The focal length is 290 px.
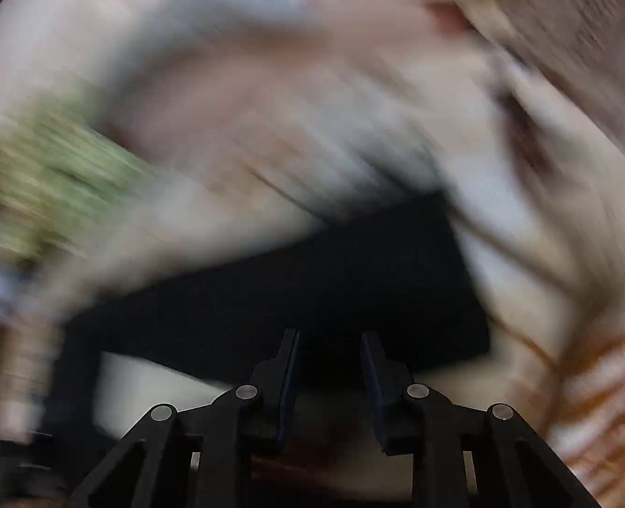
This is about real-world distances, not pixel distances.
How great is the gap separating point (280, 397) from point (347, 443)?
0.185 ft

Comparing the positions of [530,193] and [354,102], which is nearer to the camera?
[530,193]

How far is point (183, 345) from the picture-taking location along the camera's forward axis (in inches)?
7.05

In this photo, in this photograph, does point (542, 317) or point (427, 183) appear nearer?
point (542, 317)

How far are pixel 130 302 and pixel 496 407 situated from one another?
0.961 feet

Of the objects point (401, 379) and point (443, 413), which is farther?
point (401, 379)

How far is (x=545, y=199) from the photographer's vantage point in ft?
0.320

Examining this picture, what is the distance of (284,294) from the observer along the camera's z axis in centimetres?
16.8

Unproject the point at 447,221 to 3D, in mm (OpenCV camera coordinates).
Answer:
(74, -19, 146)

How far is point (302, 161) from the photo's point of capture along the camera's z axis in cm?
24.6

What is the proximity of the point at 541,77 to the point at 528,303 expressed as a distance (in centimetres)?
27.0

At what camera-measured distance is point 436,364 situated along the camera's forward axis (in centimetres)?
11.0

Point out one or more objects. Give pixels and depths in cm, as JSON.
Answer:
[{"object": "pants", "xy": [322, 278], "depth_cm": 16.4}]

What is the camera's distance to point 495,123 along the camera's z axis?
175mm

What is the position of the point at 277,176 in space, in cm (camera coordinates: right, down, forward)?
(-3.2, -6.9, 24.8)

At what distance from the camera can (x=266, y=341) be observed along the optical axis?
0.508 feet

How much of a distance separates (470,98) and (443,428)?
0.871ft

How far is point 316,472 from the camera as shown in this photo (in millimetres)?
103
